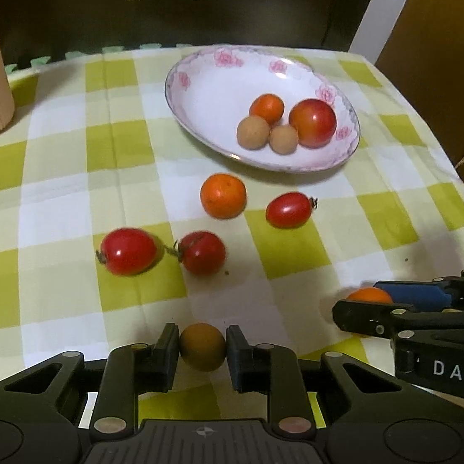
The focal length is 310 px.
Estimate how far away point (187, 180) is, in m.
0.238
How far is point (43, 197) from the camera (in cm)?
21.3
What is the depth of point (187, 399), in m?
0.171
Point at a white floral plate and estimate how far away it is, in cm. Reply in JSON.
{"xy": [205, 90], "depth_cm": 27.4}
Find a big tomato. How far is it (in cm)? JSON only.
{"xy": [313, 122], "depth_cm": 23.5}
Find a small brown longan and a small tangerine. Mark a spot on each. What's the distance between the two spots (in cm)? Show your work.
Small brown longan: at (202, 346), depth ≈ 14.0 cm
Small tangerine: at (266, 108), depth ≈ 24.3 cm
Offset across the image ≈ 17.8 cm
Depth offset = 24.3 − 14.0 = 10.3 cm
Straight-line distance = √(offset across the image² + depth offset²) = √(17.8² + 10.3²) = 20.6 cm
